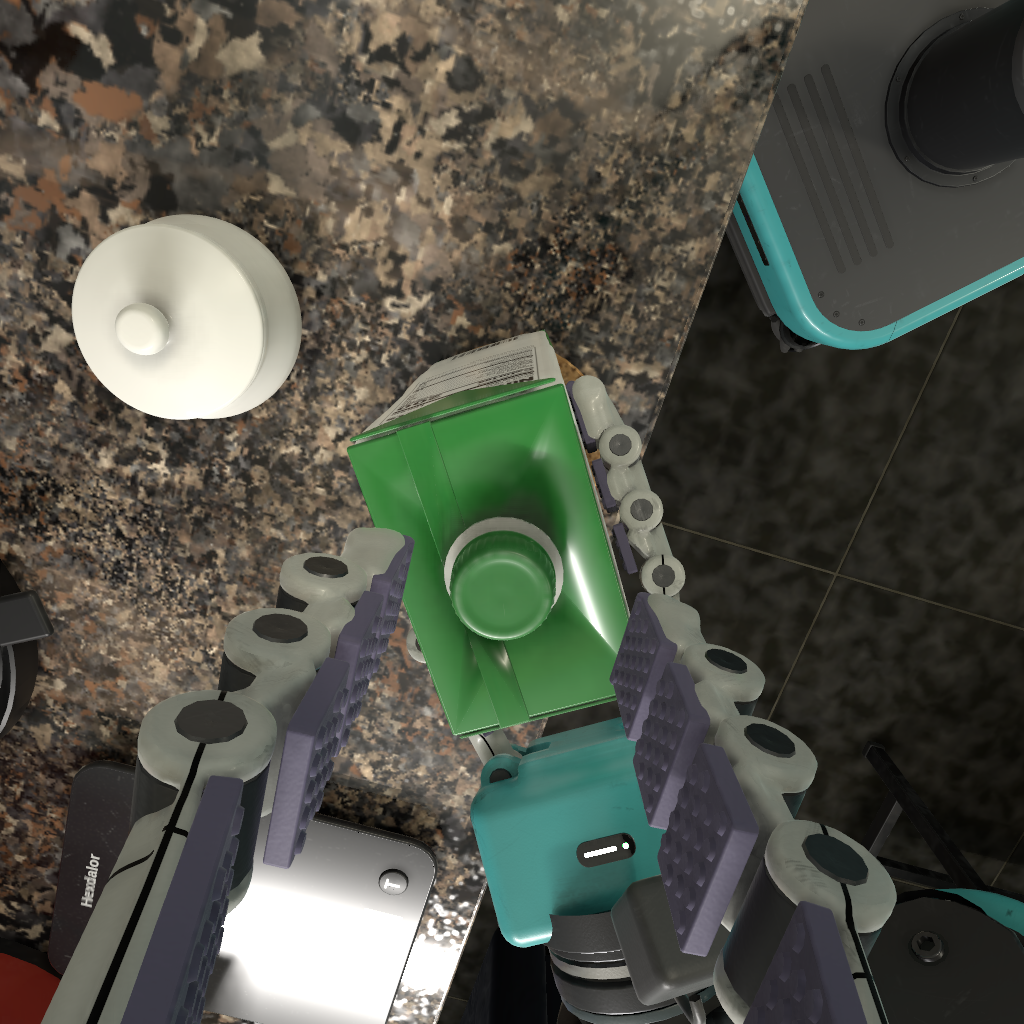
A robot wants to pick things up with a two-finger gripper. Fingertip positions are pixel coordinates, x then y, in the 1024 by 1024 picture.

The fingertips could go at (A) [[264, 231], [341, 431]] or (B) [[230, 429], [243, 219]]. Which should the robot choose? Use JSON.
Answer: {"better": "B", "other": "slips"}

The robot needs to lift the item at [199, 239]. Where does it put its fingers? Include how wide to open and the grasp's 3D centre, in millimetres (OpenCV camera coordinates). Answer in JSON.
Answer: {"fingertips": [[154, 206], [190, 420]], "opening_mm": 90, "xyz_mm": [-147, -84, 329]}

